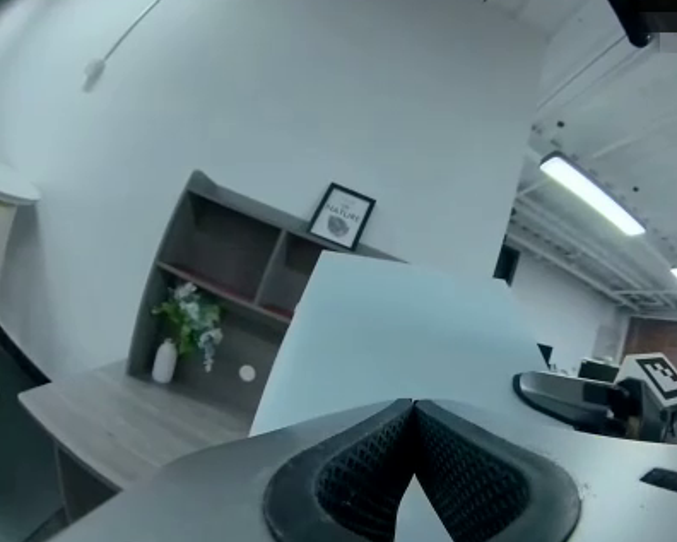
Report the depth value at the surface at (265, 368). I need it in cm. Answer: The surface at (265, 368) has a depth from the camera of 79.0 cm.
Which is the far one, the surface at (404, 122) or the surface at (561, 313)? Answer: Between the surface at (561, 313) and the surface at (404, 122), the one that lies farther from the camera is the surface at (561, 313).
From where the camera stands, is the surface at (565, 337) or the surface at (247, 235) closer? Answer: Depth-wise, of the surface at (565, 337) and the surface at (247, 235), the nearer is the surface at (247, 235).
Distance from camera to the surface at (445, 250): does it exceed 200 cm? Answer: no
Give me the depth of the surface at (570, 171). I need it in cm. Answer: Along the camera's viewing axis, the surface at (570, 171) is 121.8 cm out.
